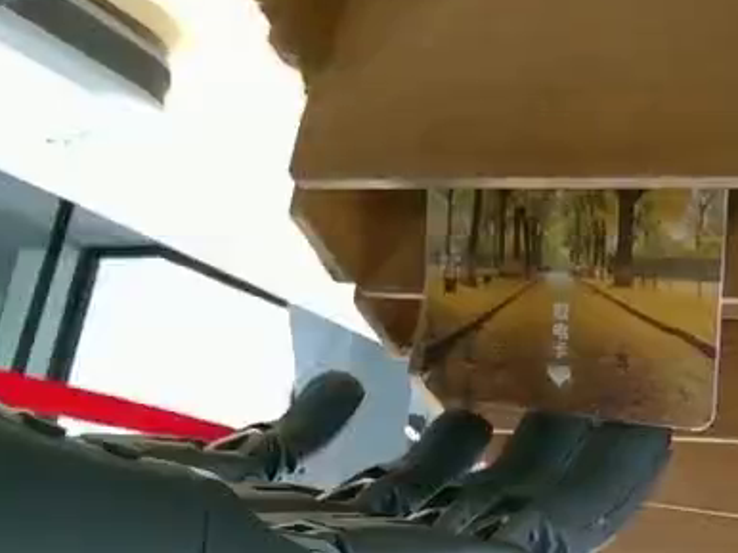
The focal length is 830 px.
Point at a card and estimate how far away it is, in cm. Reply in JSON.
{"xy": [572, 287], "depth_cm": 14.0}
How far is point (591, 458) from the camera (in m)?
0.14
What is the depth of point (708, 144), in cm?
11.1
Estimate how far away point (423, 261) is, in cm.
16.1
